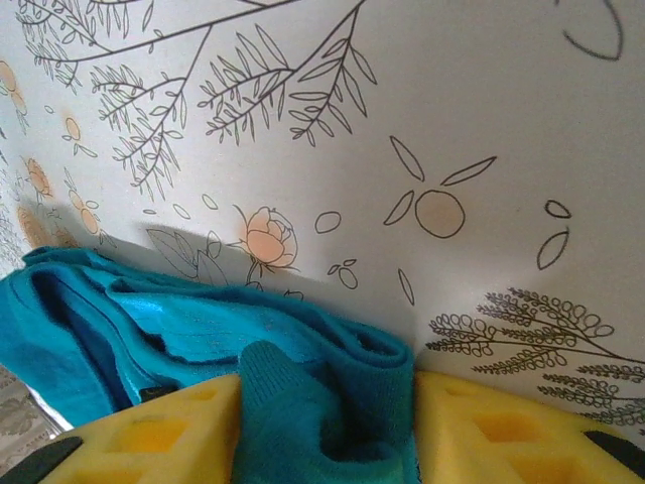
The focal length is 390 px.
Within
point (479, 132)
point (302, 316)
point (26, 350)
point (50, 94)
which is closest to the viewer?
point (479, 132)

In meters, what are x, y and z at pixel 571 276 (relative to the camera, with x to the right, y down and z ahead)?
(0.039, 0.006, 0.062)

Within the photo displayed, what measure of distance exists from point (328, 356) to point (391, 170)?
0.04m

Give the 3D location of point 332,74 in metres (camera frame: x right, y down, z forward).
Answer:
(0.001, -0.030, 0.071)

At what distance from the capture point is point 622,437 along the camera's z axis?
0.223 ft

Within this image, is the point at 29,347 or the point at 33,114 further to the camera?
the point at 29,347

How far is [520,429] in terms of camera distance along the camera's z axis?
0.07m

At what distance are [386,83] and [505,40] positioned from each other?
0.74 inches

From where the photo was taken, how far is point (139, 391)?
0.13 m

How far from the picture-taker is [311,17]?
0.223ft

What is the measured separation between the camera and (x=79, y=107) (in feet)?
0.42

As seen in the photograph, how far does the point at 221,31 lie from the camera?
81mm

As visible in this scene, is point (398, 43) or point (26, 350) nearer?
point (398, 43)

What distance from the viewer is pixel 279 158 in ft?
0.28

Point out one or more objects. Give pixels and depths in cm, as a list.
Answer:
- t-shirt (201, 323): 11.5 cm

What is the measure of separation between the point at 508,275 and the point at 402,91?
3.6cm

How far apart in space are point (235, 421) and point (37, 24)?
0.13 metres

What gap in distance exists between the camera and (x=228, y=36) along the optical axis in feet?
0.26
